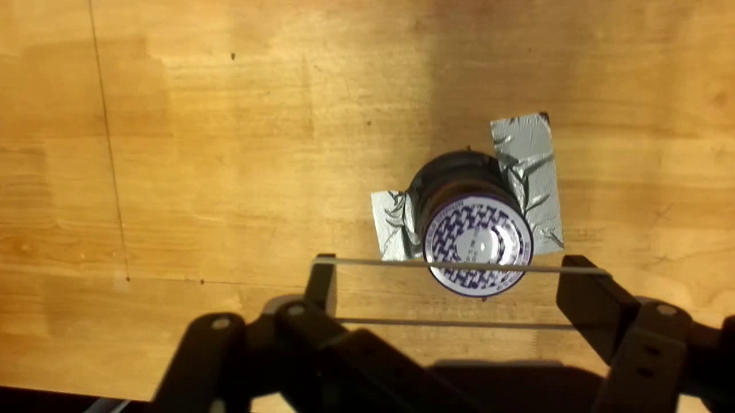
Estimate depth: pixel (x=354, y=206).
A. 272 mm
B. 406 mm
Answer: B
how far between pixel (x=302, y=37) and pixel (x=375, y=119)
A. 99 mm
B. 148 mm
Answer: A
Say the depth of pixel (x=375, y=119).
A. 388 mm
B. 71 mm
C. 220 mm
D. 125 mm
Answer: A
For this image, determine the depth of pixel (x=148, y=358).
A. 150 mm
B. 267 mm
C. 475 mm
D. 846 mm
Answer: C
